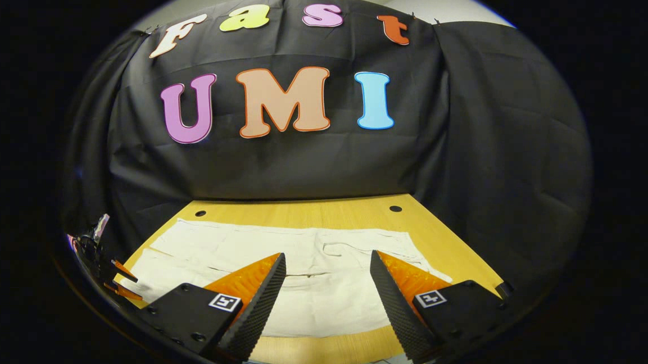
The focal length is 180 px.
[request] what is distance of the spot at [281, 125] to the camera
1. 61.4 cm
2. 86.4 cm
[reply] 1
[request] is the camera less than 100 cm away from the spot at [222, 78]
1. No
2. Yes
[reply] 2
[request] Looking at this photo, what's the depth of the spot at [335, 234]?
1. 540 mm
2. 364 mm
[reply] 1
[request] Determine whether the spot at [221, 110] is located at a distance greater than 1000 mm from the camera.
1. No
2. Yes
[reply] 1
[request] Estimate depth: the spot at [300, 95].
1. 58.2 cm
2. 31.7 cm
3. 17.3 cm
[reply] 1
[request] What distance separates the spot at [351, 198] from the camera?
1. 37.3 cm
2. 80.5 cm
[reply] 2
